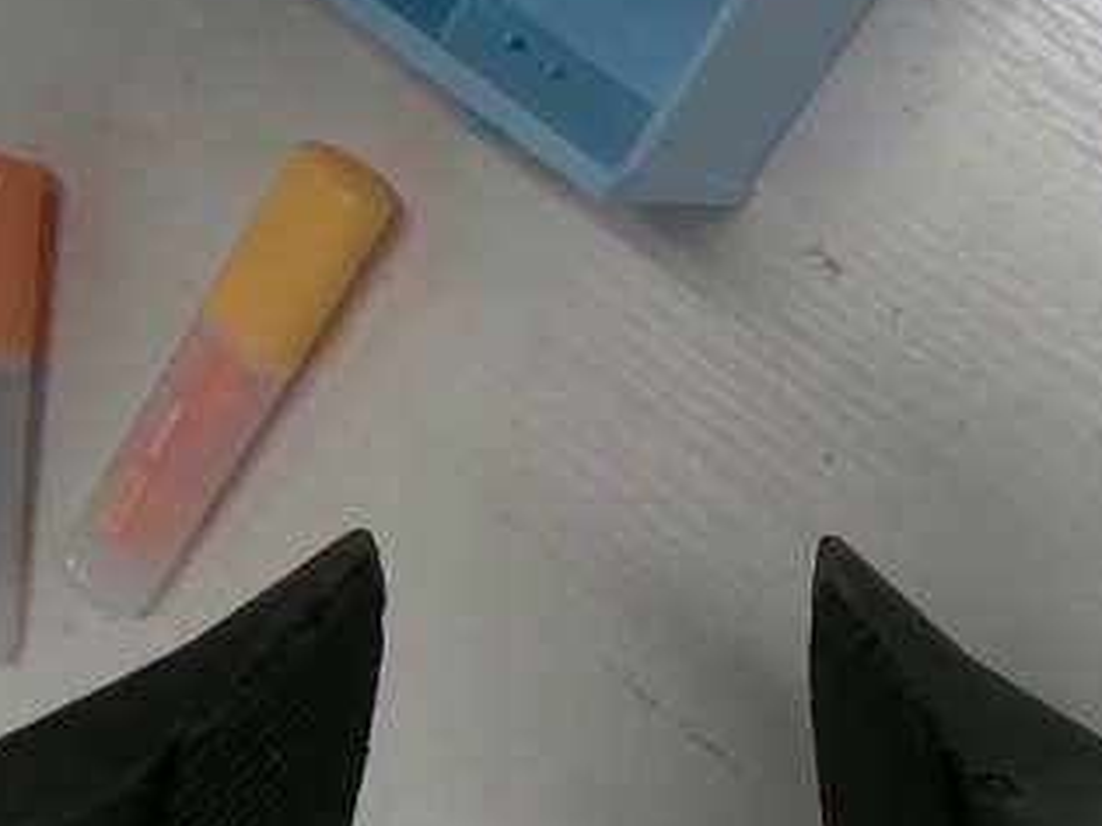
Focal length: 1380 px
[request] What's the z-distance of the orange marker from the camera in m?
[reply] Depth: 0.281 meters.
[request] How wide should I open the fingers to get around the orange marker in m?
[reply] I'd put it at 0.024 meters.
